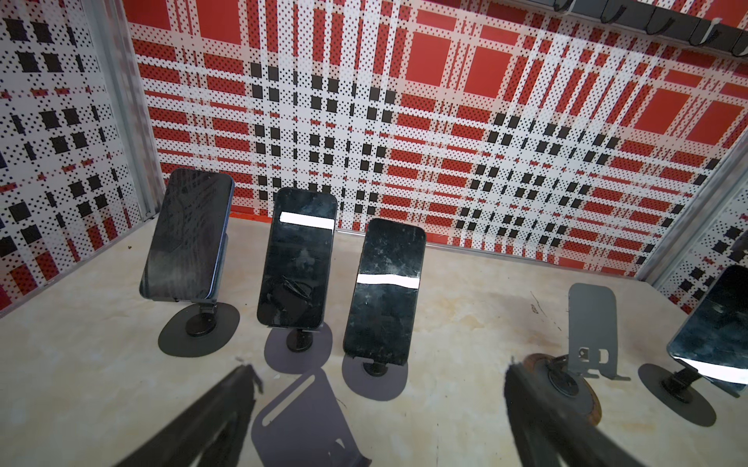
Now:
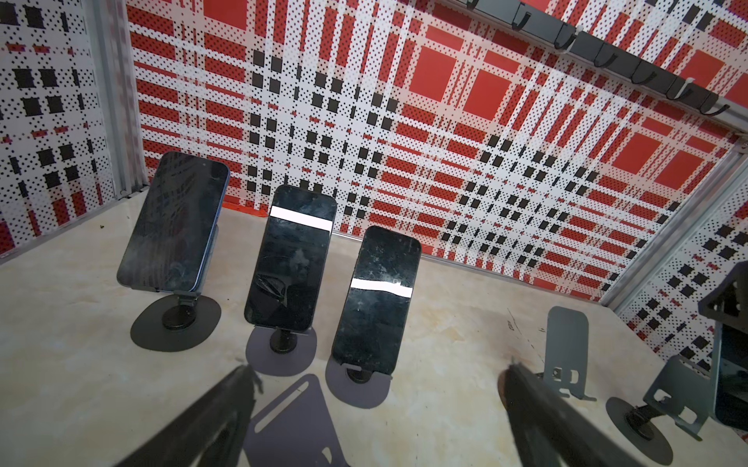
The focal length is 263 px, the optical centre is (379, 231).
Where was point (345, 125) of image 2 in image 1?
[346, 123]
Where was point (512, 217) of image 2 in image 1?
[529, 196]
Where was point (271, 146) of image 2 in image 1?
[277, 154]
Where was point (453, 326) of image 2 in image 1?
[471, 313]
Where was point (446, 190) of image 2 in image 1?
[455, 177]
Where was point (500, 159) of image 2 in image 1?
[509, 137]
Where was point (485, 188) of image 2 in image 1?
[496, 169]
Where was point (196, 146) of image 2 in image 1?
[208, 163]
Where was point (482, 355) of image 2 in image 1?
[504, 341]
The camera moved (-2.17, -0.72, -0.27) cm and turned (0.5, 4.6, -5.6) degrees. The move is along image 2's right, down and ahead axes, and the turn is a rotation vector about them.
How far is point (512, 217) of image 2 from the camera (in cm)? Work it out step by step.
In image 1: (529, 196)
Lens distortion: small
With the camera's turn undone = (529, 196) rotated by (-0.5, -4.6, 5.6) degrees = (505, 213)
Shift in x = 505 - 512 = -7 px, too small to triangulate
Depth by eye ≈ 64.8 cm
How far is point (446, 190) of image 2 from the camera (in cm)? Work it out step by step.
In image 1: (455, 177)
Lens distortion: small
With the camera's turn undone = (455, 177) rotated by (-0.5, -4.6, 5.6) degrees = (437, 187)
Shift in x = 437 - 446 = -9 px, too small to triangulate
Depth by eye ≈ 61.3 cm
